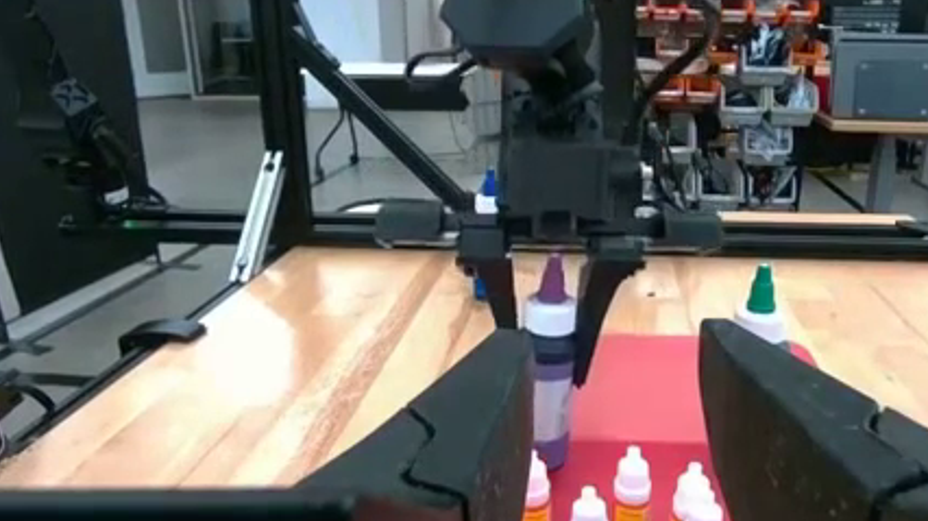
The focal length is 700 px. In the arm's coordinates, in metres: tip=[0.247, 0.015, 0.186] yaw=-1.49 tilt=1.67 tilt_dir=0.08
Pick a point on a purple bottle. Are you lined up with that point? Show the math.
Purple bottle: pixel (550, 317)
Where the gripper would land if it went straight down: below the image
Offset right in the image ~ -0.011 m
Offset up in the image ~ 0.237 m
Image right, in the arm's axes = (cos(yaw), sin(yaw)) = (cos(-1.49), sin(-1.49)) = (0.081, -0.997)
Image up, in the arm's axes = (-sin(yaw), cos(yaw)) = (0.997, 0.081)
Move = offset right * image right + offset up * image up = -0.011 * (0.081, -0.997) + 0.237 * (0.997, 0.081) = (0.235, 0.030) m
Goal = tip + move = (0.247, 0.015) + (0.235, 0.030) = (0.482, 0.045) m
Distance to move = sqrt(0.235**2 + 0.030**2) = 0.237 m
Lined up (within 0.02 m)? 0.237 >= 0.02, so no
